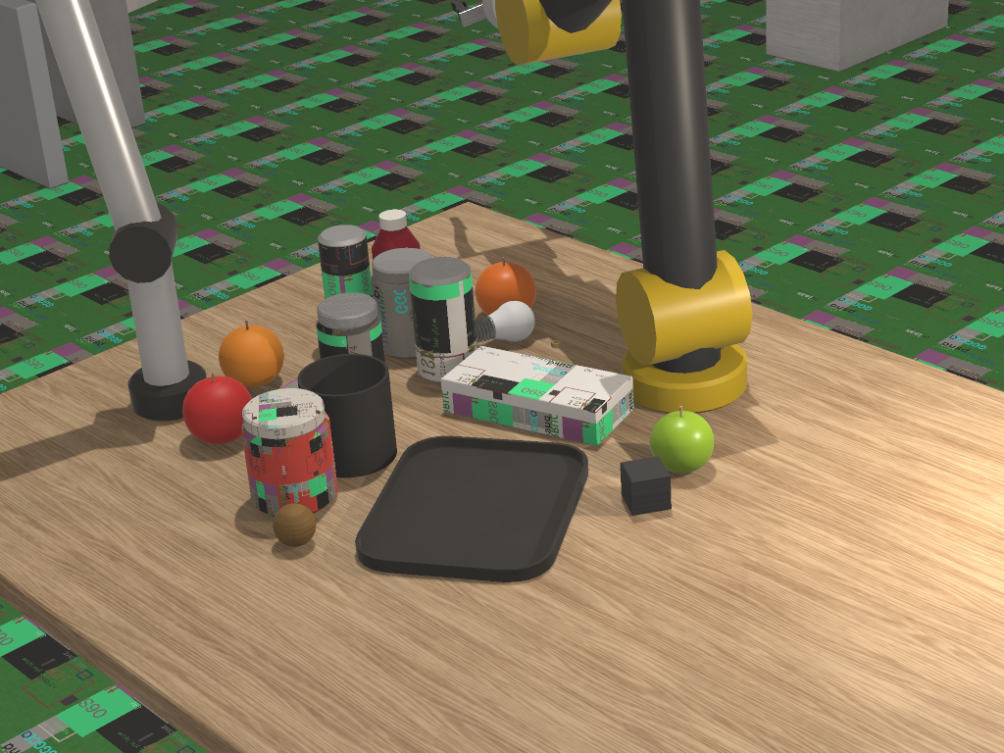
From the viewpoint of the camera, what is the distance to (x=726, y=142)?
455.8cm

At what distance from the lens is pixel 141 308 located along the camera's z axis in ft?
6.408

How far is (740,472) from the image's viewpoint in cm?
182.9

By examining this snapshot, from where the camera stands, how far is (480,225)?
240.7cm

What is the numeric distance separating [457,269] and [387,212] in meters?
0.175

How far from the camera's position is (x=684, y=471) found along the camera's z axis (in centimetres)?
181.6

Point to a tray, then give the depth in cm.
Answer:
[474, 509], 179.4 cm

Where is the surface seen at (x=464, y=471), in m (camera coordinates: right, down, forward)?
(-0.037, 0.092, 1.859)

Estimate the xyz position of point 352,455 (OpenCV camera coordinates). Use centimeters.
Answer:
(-14.6, 7.7, 185.6)

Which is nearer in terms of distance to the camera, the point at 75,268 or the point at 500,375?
the point at 500,375

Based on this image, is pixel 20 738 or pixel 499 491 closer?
pixel 499 491

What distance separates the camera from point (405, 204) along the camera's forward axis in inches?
171.06

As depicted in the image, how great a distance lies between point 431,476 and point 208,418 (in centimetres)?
23.8

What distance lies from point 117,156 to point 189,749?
3.467 ft

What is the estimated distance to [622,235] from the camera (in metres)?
4.107

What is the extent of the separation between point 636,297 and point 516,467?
0.706 ft

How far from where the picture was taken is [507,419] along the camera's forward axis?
1.935m

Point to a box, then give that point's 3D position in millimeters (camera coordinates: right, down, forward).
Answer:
(538, 394), at (37, 18, 1911)

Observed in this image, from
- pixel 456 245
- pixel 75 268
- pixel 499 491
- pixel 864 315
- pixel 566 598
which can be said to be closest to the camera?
pixel 566 598
